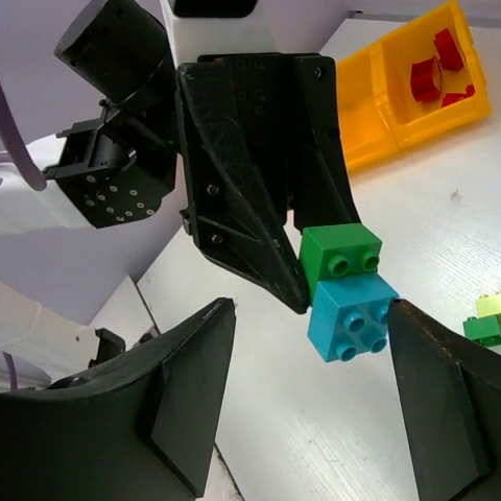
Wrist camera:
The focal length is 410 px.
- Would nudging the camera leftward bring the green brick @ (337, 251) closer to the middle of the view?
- no
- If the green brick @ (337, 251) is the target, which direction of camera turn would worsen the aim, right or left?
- left
